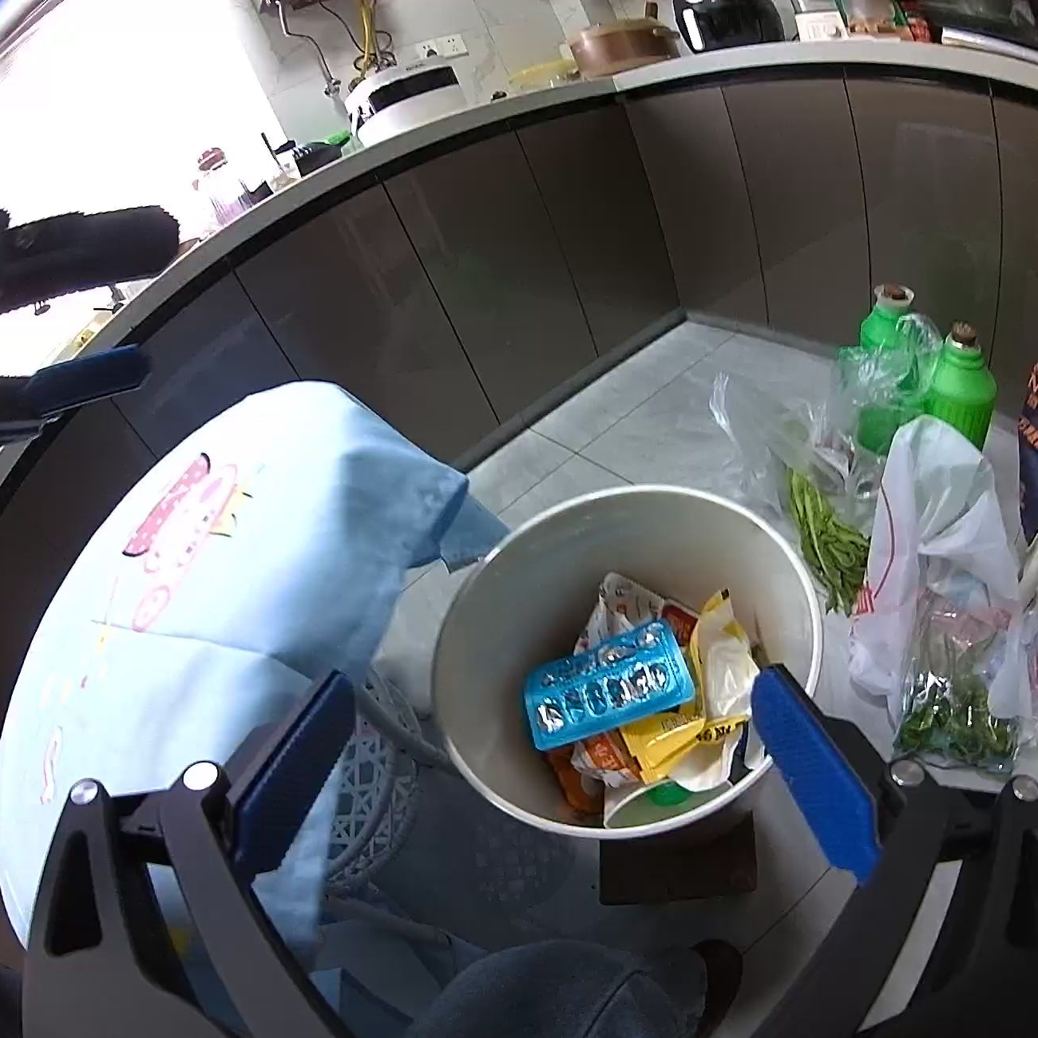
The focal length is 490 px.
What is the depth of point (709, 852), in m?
0.340
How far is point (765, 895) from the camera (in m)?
0.460
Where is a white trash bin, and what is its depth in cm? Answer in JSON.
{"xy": [520, 611], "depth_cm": 31.5}
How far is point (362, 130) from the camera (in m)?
0.865
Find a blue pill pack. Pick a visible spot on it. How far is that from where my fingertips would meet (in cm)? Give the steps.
Where the fingertips would meet: pixel (560, 666), depth ≈ 12.9 cm
Blue pill pack: pixel (635, 675), depth ≈ 27.6 cm
Forward = object depth − fingertip depth = 27.6 − 12.9 = 14.7 cm
Right of the fingertips ≈ 4.5 cm
Down from the fingertips ≈ 4.8 cm
Total distance = √(forward² + right² + down²) = √(14.7² + 4.5² + 4.8²) = 16.1 cm
